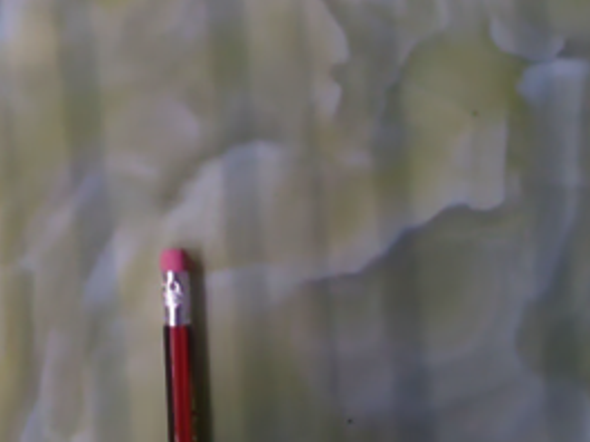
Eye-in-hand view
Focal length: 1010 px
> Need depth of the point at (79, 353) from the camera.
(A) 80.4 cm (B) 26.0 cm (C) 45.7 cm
(B) 26.0 cm
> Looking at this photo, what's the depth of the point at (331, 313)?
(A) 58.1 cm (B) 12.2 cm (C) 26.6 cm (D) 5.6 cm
(C) 26.6 cm
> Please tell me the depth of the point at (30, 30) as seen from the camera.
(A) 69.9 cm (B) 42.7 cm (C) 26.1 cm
(C) 26.1 cm
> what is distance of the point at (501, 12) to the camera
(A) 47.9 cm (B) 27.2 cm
(B) 27.2 cm
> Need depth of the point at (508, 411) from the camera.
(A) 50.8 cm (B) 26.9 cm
(B) 26.9 cm
